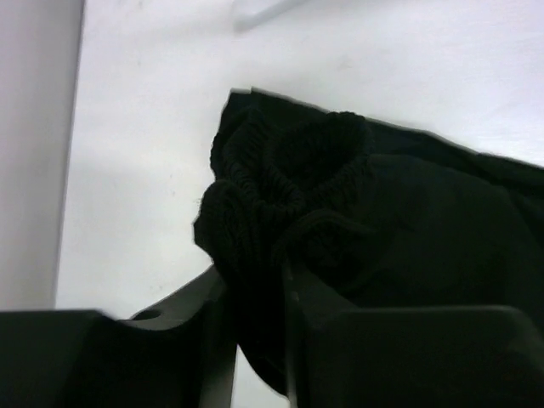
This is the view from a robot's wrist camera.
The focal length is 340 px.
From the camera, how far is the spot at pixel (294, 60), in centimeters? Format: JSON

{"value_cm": 38.3}

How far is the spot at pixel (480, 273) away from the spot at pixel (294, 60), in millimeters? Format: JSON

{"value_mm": 286}

